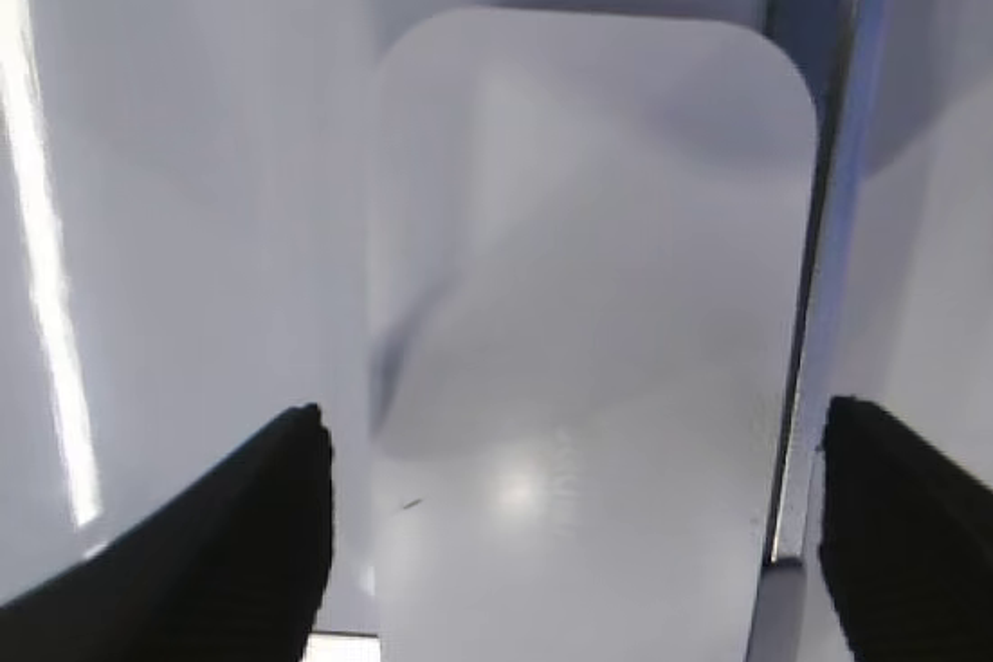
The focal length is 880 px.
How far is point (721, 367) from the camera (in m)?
0.129
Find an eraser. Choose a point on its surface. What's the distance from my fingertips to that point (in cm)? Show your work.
Where the fingertips would meet: pixel (572, 459), depth ≈ 12.1 cm
Eraser: pixel (586, 361), depth ≈ 12.9 cm
Forward = object depth − fingertip depth = 12.9 − 12.1 = 0.8 cm
Right of the fingertips ≈ 0.2 cm
Down from the fingertips ≈ -1.3 cm
Total distance = √(forward² + right² + down²) = √(0.8² + 0.2² + (-1.3)²) = 1.5 cm
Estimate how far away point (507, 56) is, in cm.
12.0
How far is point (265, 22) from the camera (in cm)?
15.3
